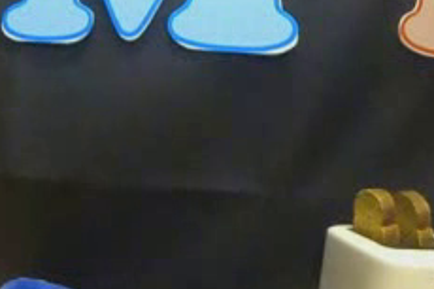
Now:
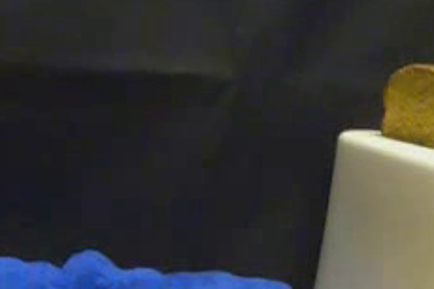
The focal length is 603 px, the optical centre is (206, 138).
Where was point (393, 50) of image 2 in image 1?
[370, 172]
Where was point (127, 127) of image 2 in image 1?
[196, 222]
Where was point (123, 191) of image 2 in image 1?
[193, 262]
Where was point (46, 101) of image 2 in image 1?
[145, 205]
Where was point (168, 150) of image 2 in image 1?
[222, 236]
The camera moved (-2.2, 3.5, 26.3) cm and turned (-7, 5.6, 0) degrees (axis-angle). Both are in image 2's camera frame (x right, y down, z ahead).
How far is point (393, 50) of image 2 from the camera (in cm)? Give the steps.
Same point in image 1: (370, 172)
Lens distortion: too large to triangulate
Estimated depth ≈ 45.8 cm
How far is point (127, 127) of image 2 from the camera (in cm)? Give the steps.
Same point in image 1: (196, 222)
Lens distortion: too large to triangulate
Estimated depth ≈ 43.7 cm
